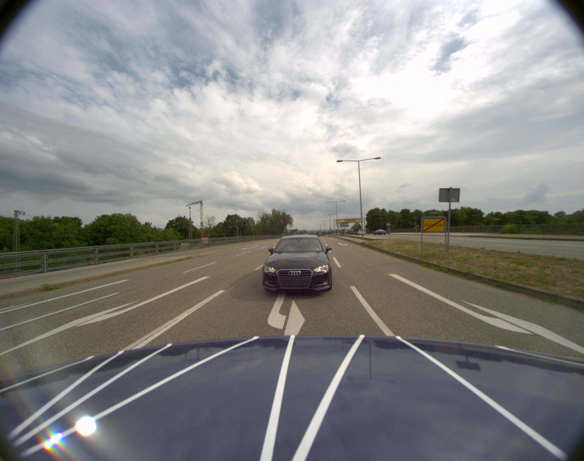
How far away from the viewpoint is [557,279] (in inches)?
201

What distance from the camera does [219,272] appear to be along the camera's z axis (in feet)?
30.1

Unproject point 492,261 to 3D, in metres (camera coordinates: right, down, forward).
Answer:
(7.14, 1.04, 7.35)

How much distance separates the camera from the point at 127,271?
392 inches

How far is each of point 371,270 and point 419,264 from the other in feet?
7.50

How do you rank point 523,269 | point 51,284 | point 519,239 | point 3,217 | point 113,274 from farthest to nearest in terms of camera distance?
point 3,217 > point 519,239 > point 113,274 > point 51,284 > point 523,269

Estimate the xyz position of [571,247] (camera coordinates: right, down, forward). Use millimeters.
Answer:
(15853, 856, 11680)

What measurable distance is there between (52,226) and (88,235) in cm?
802

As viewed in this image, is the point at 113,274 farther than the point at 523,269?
Yes

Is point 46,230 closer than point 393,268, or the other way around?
point 393,268

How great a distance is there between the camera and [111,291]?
6.75 meters

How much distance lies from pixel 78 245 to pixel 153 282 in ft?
256

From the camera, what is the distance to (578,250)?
1037 cm

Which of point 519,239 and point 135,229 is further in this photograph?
point 135,229

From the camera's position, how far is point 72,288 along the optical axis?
7.57 metres

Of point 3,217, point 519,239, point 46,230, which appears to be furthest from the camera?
point 3,217

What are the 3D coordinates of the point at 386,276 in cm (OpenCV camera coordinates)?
(322, 149, 706)

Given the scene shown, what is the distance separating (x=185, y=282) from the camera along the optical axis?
753cm

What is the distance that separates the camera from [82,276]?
903cm

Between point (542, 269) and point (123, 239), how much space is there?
87.6 metres

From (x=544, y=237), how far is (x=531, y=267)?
1887 cm

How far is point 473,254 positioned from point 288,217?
64984mm

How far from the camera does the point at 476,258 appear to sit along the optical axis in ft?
26.4
